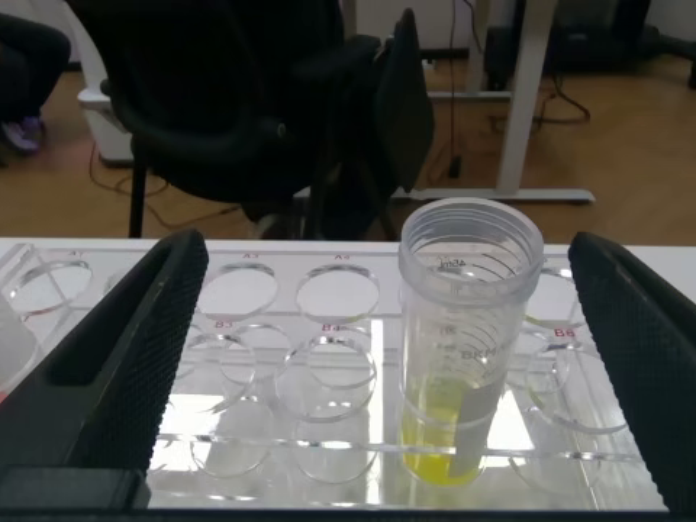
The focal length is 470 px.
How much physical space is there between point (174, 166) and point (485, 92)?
1898 mm

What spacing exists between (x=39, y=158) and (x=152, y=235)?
3.075ft

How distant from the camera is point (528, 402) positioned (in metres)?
0.200

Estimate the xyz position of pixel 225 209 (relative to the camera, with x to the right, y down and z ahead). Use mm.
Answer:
(-430, -181, 1666)

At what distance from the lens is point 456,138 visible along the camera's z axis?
2.033m

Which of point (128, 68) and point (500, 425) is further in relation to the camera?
point (128, 68)

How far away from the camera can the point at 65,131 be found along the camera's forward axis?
2288mm

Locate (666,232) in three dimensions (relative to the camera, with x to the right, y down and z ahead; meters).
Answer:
(0.993, -0.088, 1.444)

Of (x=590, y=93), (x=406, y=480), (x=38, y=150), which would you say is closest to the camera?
(x=406, y=480)

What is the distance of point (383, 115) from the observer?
0.930 meters

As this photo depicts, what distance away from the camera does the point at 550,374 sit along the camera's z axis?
208 mm

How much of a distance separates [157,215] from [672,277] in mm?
1655

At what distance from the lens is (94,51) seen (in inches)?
67.88

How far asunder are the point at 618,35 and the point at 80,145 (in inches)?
109.35

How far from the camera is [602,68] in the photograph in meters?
2.606

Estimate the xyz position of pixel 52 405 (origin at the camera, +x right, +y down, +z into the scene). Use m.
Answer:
(-0.051, 0.025, 0.081)

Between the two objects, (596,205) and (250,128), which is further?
(596,205)

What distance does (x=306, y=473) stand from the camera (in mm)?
187

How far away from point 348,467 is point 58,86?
3.338 metres

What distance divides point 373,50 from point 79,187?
4.851ft

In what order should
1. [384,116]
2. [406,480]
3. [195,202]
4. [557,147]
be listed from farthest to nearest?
1. [557,147]
2. [195,202]
3. [384,116]
4. [406,480]

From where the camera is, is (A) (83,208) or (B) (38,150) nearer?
(A) (83,208)

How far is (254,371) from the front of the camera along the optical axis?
21.9cm
